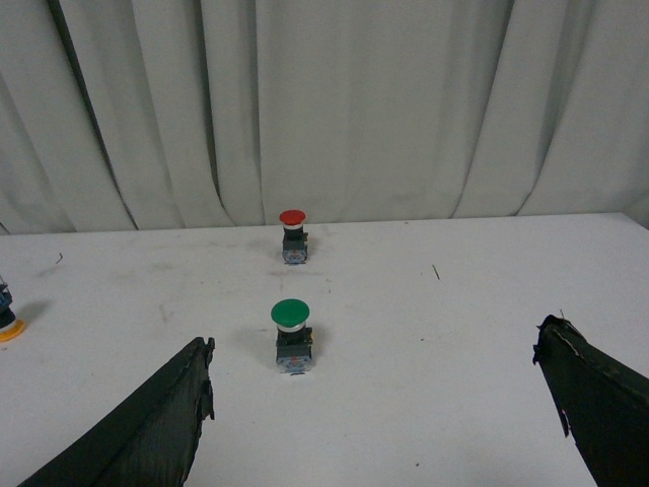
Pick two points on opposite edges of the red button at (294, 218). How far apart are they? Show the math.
Real span ≈ 3.7 cm
Edge pixels: (280, 218), (305, 218)
Span in the image = 305 - 280 = 25 px
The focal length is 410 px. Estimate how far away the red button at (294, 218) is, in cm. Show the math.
Distance from the camera = focal length * real span / span in the image = 410 * 3.7 / 25 = 60.7 cm
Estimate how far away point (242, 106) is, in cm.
58.5
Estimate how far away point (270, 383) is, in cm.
41.9
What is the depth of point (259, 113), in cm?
59.3
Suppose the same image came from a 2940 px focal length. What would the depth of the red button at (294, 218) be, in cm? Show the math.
Distance from the camera = focal length * real span / span in the image = 2940 * 3.7 / 25 = 435.1 cm
